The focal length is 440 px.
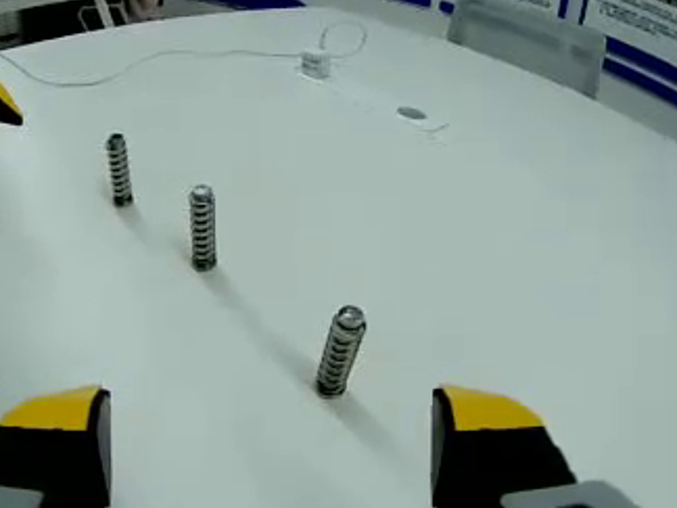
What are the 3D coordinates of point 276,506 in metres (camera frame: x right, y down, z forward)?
(-0.022, 0.112, 0.170)

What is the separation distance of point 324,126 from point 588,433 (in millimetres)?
398

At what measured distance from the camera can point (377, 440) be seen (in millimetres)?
205

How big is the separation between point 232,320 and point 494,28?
3.449 feet

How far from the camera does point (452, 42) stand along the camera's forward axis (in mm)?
1031

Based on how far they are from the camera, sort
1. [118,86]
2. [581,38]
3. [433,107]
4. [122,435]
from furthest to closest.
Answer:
[581,38]
[433,107]
[118,86]
[122,435]

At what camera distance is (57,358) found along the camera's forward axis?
19.9 cm

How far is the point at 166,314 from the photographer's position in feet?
0.792

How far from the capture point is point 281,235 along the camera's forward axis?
0.316m

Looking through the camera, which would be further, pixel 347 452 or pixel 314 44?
pixel 314 44

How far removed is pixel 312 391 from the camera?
0.222 metres

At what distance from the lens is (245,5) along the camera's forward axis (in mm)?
3002

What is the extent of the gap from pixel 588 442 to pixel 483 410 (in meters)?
0.180

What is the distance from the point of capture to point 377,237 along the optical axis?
333mm

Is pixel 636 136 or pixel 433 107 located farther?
pixel 636 136

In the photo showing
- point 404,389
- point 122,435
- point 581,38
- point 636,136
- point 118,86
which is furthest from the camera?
point 581,38

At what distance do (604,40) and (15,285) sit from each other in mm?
1249

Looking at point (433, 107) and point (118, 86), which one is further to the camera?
point (433, 107)

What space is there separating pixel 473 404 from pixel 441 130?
47.3 cm

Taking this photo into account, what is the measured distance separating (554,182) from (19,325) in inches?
20.29

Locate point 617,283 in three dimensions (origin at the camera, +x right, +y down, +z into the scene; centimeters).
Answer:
(24.4, 3.4, 32.9)

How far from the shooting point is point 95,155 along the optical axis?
14.18 inches

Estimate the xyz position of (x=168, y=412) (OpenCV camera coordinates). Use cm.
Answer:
(-7.9, 8.0, 19.5)
